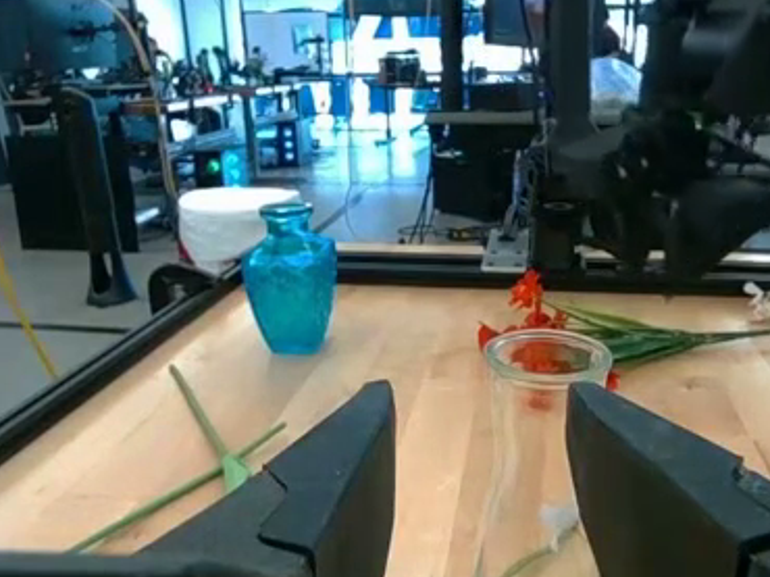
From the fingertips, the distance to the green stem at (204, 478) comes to 36cm.
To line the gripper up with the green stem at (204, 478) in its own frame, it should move 15cm to the left and 19cm down.
